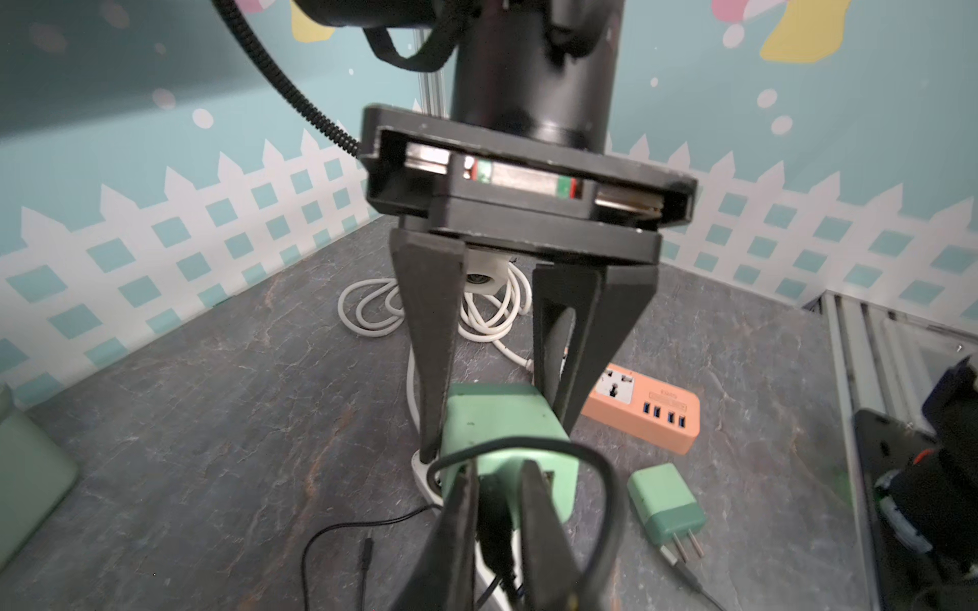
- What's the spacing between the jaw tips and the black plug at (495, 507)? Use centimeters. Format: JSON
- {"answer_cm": 0.9}
